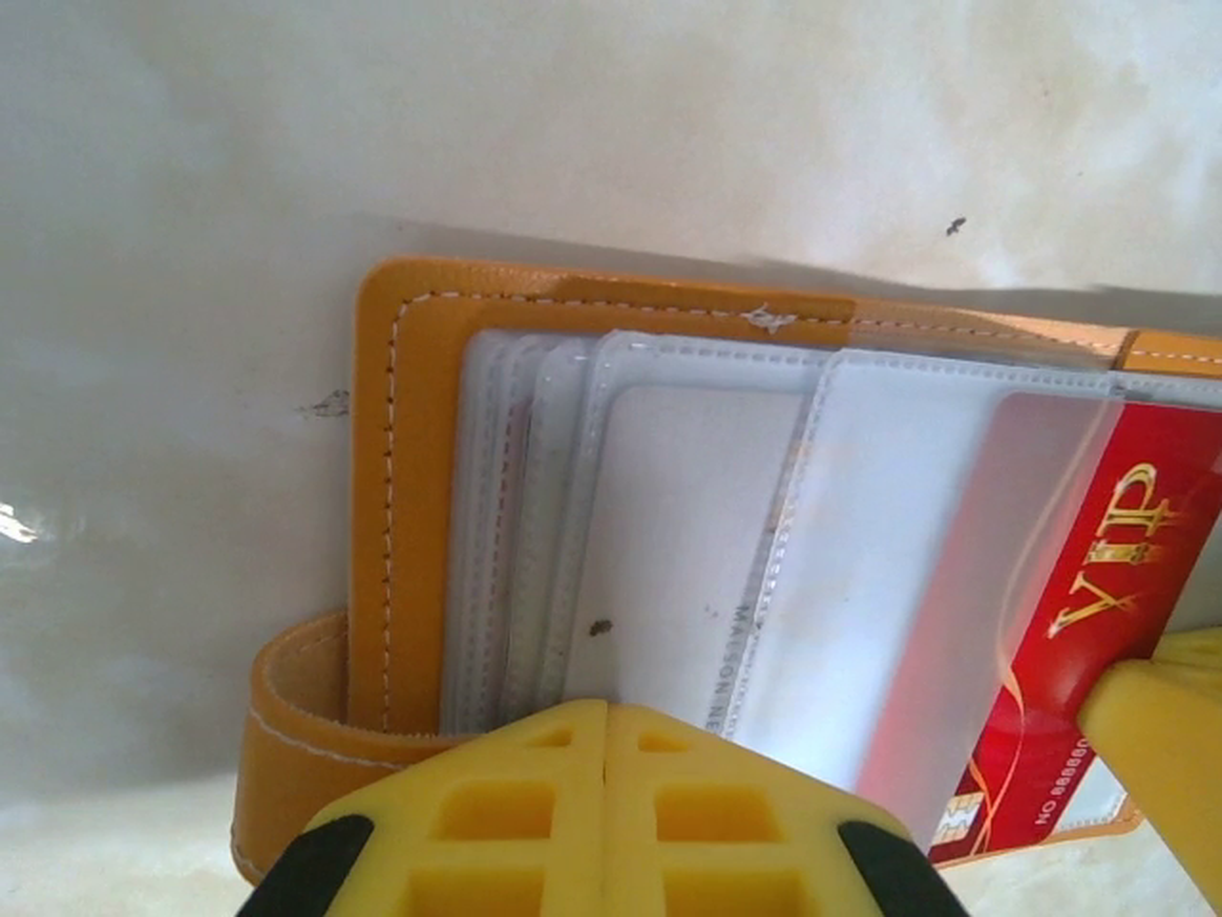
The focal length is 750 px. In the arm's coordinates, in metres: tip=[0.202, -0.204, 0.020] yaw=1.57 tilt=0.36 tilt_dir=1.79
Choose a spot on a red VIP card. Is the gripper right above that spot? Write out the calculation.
Red VIP card: at (1152, 501)
Where the gripper would land: (578, 687)
Offset right in the picture ~ 0.085 m
Offset up in the picture ~ 0.021 m
Picture right, in the arm's axes = (cos(yaw), sin(yaw)) = (cos(1.57), sin(1.57)) = (0.001, 1.000)
Picture up, in the arm's axes = (-sin(yaw), cos(yaw)) = (-1.000, 0.001)
Move = offset right * picture right + offset up * picture up = 0.085 * (0.001, 1.000) + 0.021 * (-1.000, 0.001) = (-0.021, 0.085) m
Goal = tip + move = (0.202, -0.204) + (-0.021, 0.085) = (0.181, -0.119) m
Distance to move = sqrt((-0.021)**2 + 0.085**2) = 0.088 m
Lined up (within 0.02 m)? 0.088 >= 0.02, so no
